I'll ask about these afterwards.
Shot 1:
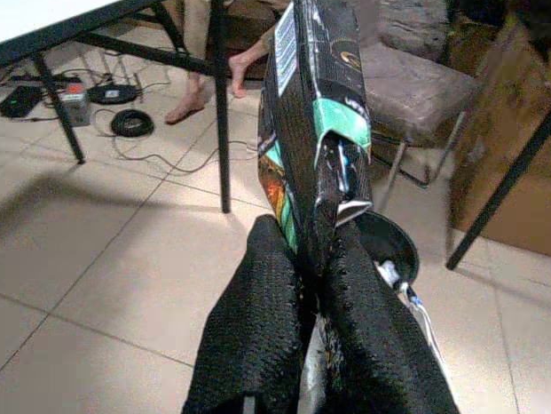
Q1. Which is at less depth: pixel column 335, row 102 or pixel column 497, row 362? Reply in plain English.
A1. From the camera's viewpoint, the closer of pixel column 335, row 102 and pixel column 497, row 362 is pixel column 335, row 102.

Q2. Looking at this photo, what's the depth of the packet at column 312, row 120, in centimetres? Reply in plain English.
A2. The image puts the packet at column 312, row 120 at a depth of 7.3 cm.

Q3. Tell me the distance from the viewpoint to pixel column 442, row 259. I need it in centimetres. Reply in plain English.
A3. The scene depth at pixel column 442, row 259 is 104.4 cm.

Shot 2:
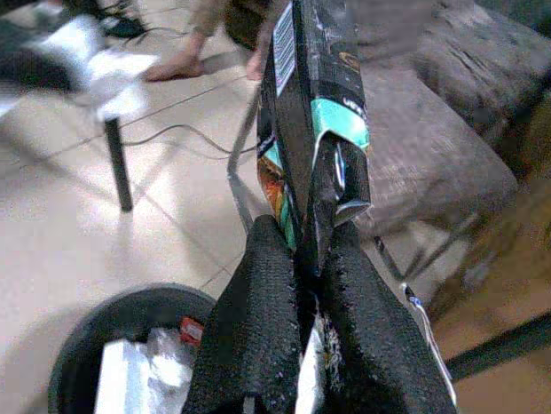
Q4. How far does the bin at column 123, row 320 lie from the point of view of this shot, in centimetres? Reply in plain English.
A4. In camera coordinates, the bin at column 123, row 320 has a depth of 53.2 cm.

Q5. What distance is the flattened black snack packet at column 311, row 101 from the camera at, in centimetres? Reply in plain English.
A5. The distance from the camera to the flattened black snack packet at column 311, row 101 is 8.3 cm.

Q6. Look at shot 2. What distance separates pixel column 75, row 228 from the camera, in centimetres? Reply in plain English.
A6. The image puts pixel column 75, row 228 at a depth of 77.2 cm.

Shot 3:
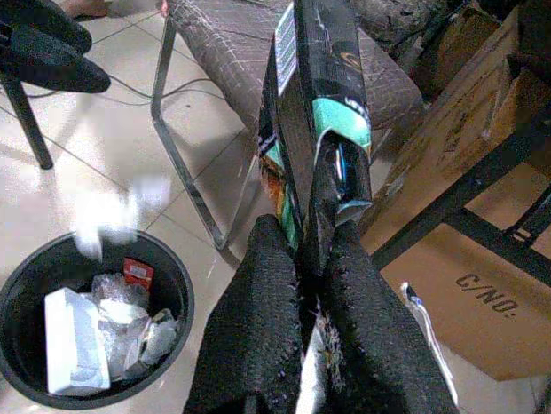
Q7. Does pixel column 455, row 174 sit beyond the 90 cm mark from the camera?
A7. No.

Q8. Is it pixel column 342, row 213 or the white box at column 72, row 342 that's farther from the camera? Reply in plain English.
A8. Between pixel column 342, row 213 and the white box at column 72, row 342, the one lying at greater depth is the white box at column 72, row 342.

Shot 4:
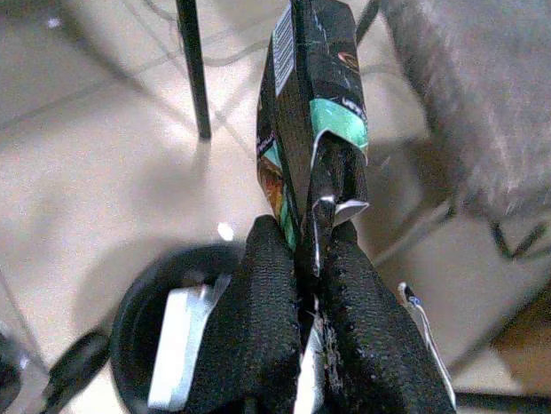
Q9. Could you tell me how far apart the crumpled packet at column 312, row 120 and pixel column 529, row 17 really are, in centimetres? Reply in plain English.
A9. Measured in 3D, the distance from the crumpled packet at column 312, row 120 to pixel column 529, row 17 is 45.7 cm.

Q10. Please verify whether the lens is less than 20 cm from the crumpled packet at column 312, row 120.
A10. Yes.

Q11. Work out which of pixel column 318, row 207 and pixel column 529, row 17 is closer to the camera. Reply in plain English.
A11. Of pixel column 318, row 207 and pixel column 529, row 17, the lower depth value goes to pixel column 318, row 207.

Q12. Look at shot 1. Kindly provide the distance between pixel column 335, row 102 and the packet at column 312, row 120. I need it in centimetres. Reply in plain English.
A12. The estimated distance from the packet at column 312, row 120 to pixel column 335, row 102 is 0.7 cm.

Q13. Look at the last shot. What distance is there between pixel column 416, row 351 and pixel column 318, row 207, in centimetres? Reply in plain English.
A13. The segment joining pixel column 416, row 351 and pixel column 318, row 207 has a length of 3.1 cm.

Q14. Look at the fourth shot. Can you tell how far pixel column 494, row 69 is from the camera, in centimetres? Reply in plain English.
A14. The estimated depth of pixel column 494, row 69 from the camera is 36.5 cm.

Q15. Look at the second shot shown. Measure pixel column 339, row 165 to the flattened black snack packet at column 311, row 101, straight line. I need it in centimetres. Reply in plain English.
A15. The distance of pixel column 339, row 165 from the flattened black snack packet at column 311, row 101 is about 1.8 cm.

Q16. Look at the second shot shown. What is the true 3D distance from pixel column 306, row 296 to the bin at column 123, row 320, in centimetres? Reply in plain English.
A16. Straight-line distance, pixel column 306, row 296 to the bin at column 123, row 320: 53.4 cm.

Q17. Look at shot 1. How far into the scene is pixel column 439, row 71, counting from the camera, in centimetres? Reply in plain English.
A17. Along the camera's viewing axis, pixel column 439, row 71 is 100.4 cm out.

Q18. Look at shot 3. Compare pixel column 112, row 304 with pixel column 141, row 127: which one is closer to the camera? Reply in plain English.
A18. Out of pixel column 112, row 304 and pixel column 141, row 127, closest to the camera is pixel column 112, row 304.

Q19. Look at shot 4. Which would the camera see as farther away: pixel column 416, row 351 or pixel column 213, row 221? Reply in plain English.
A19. Out of pixel column 416, row 351 and pixel column 213, row 221, the one further from the camera is pixel column 213, row 221.

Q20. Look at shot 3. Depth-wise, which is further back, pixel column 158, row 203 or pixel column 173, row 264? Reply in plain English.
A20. Depth comparison of pixel column 158, row 203 and pixel column 173, row 264: the farther is pixel column 158, row 203.

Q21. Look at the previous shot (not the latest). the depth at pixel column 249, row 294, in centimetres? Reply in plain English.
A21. Looking through the camera, pixel column 249, row 294 is about 6.3 cm away.

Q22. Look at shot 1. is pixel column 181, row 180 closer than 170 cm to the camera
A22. Yes.

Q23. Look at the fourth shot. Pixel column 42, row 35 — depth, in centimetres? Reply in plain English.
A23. Judging by eye, pixel column 42, row 35 is 81.5 cm from the camera.

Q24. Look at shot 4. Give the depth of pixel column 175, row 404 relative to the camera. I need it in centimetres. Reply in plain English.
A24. The distance between the lens and pixel column 175, row 404 is 42.2 cm.

